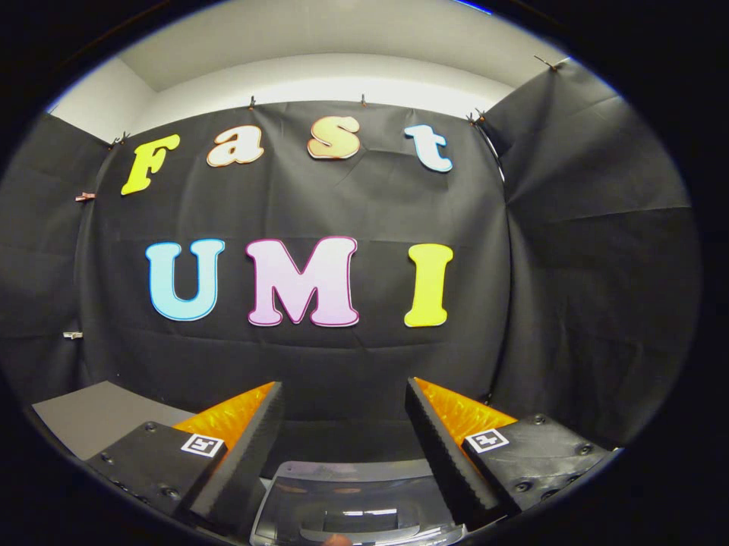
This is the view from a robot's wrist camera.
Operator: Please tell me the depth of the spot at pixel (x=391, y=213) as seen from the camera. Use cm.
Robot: The spot at pixel (x=391, y=213) sits about 80.5 centimeters away.
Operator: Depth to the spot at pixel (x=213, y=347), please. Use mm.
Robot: Estimated at 680 millimeters.
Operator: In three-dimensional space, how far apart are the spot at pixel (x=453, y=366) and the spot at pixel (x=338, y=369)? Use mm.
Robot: About 407 millimeters, straight-line.
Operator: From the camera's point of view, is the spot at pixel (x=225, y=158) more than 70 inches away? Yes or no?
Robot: no
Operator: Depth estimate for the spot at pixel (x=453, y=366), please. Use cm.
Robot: It's 78.7 centimeters away.
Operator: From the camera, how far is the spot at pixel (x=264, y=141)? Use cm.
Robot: Estimated at 75.3 centimeters.
